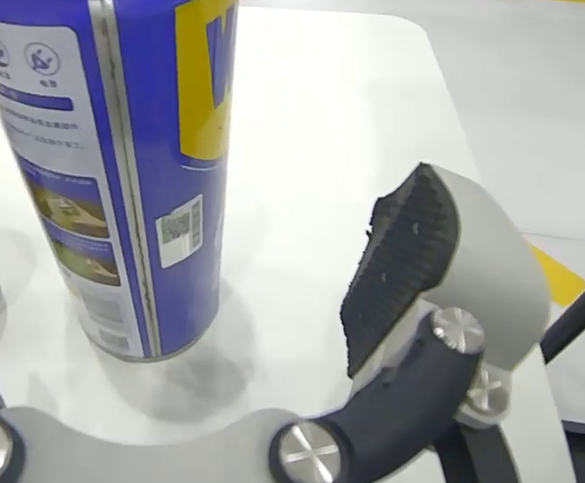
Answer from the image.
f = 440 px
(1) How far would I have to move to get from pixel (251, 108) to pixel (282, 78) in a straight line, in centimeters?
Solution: 4.3 centimeters
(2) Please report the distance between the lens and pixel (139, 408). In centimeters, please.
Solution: 17.3 centimeters
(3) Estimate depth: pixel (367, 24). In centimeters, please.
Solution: 37.7 centimeters
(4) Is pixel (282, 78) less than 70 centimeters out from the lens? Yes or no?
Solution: yes
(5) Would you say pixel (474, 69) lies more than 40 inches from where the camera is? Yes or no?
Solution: yes
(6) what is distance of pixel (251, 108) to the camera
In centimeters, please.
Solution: 28.8 centimeters
